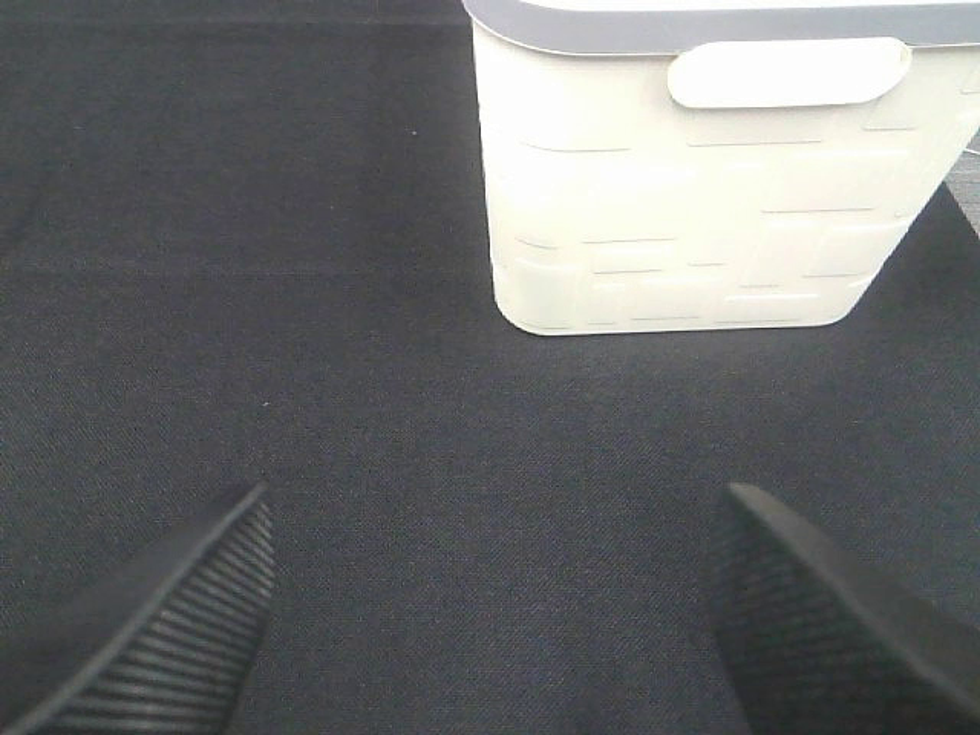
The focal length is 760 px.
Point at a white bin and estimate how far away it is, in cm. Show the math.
Position in the image: (706, 164)
Edges: (484, 167), (950, 167)
Size in the image = 950 - 484 = 466 px
Real size: about 19.6 cm
Depth = focal length * real size / size in the image = 760 * 19.6 / 466 = 32.0 cm
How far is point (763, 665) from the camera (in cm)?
9.8
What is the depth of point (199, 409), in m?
0.395
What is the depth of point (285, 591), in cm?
33.8
